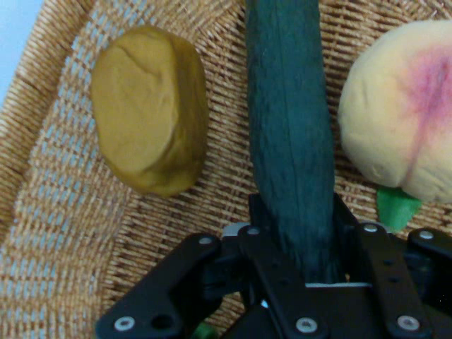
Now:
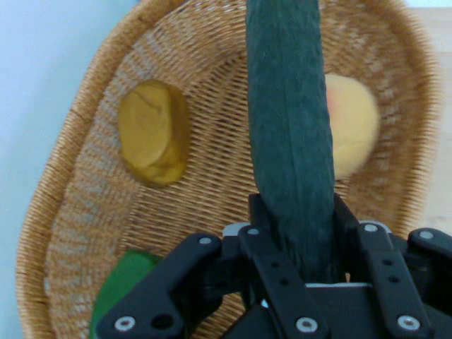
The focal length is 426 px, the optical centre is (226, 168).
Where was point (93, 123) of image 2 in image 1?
[56, 96]
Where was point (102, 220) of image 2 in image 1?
[77, 242]
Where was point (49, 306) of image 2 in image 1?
out of view
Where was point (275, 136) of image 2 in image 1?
moved
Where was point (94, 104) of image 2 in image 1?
[55, 64]
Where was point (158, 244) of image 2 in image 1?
hidden
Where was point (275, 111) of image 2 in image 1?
moved
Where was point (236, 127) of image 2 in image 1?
hidden
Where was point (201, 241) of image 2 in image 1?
on the gripper
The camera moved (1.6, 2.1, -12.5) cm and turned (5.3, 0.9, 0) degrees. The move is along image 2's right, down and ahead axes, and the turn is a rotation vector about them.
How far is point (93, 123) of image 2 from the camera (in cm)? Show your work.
In image 1: (56, 96)
Lens distortion: small
With the camera's turn undone = (56, 96) rotated by (-5.3, -0.9, 0) degrees = (50, 136)
Shift in x = 50 - 93 = -43 px
Pixels from centre = 50 - 226 = -176 px
Depth = (focal length * move right - pixels from centre * move ahead) / shift = (426 * 1.6 - (-176) * (-12.5)) / (-43) = (681.6 - 2200) / (-43) = -1518.4 / (-43) = 35.3 cm
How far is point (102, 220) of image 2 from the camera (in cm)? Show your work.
In image 1: (77, 242)
Lens distortion: small
With the camera's turn undone = (77, 242) rotated by (-5.3, -0.9, 0) degrees = (66, 284)
Shift in y = 284 - 220 = 64 px
Pixels from centre = 284 - 168 = 116 px
Depth = (focal length * move down - pixels from centre * move ahead) / shift = (426 * 2.1 - 116 * (-12.5)) / 64 = (894.6 - (-1450)) / 64 = 2344.6 / 64 = 36.6 cm
